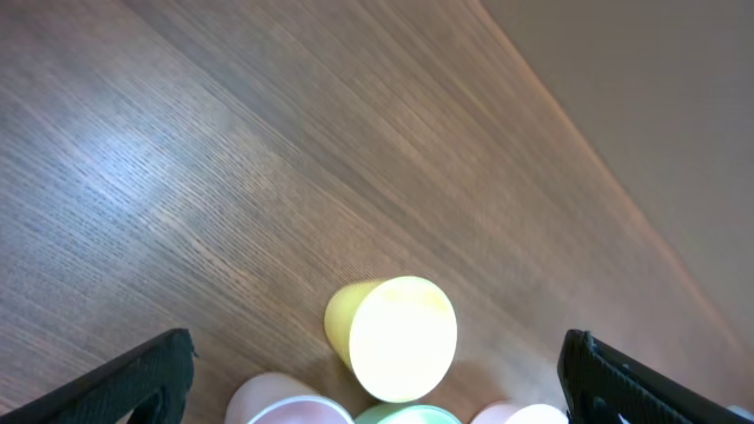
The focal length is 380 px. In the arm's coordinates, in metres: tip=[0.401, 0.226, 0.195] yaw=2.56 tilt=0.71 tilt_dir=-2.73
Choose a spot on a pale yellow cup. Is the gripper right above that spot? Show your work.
Pale yellow cup: at (391, 329)
Going straight down, the gripper lands at: (256, 288)
Gap right in the picture ≈ 0.073 m
Gap up in the picture ≈ -0.022 m
Picture right, in the arm's axes = (cos(yaw), sin(yaw)) = (cos(2.56), sin(2.56)) = (-0.836, 0.549)
Picture up, in the arm's axes = (-sin(yaw), cos(yaw)) = (-0.549, -0.836)
Move = gap right × picture right + gap up × picture up = 0.073 × (-0.836, 0.549) + (-0.022) × (-0.549, -0.836) = (-0.049, 0.058) m
New position = tip + move = (0.401, 0.226) + (-0.049, 0.058) = (0.352, 0.284) m
Length of the move = √((-0.049)² + 0.058²) = 0.076 m
Lined up (within 0.02 m)? 0.076 ≥ 0.02, so no
